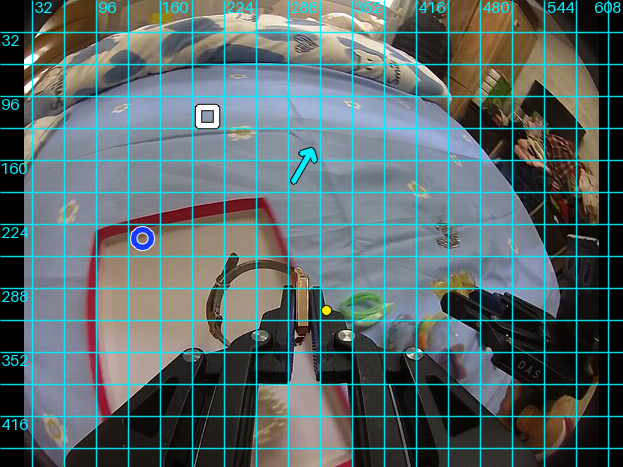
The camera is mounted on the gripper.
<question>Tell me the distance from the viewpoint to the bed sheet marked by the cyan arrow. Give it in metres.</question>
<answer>0.344 metres or so.</answer>
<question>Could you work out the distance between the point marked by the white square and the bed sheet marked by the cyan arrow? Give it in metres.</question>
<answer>It comes to 0.212 metres.</answer>
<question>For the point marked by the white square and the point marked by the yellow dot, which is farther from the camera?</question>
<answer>the point marked by the white square</answer>
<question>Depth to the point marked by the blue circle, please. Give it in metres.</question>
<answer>Somewhere near 0.204 metres.</answer>
